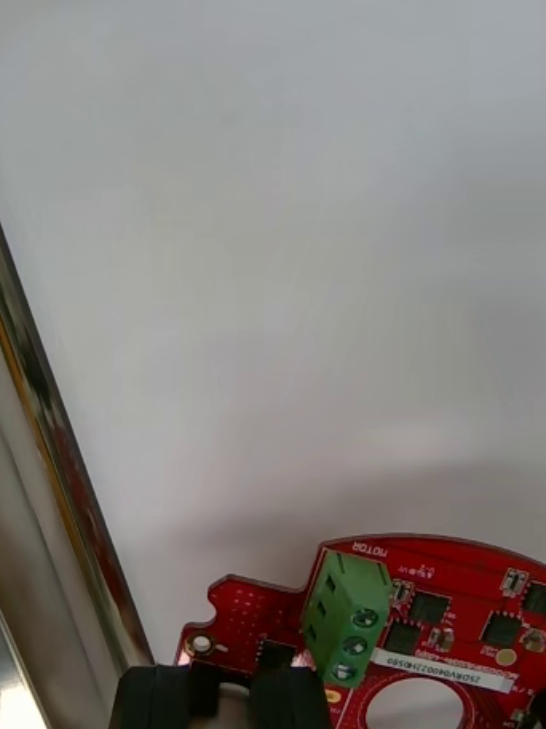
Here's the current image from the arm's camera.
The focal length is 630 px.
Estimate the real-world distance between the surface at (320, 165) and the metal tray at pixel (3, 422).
8.4 centimetres

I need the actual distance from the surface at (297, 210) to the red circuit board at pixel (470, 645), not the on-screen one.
9.1 centimetres

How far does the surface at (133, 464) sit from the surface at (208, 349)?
3.3 centimetres

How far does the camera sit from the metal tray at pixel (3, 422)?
12.6 centimetres

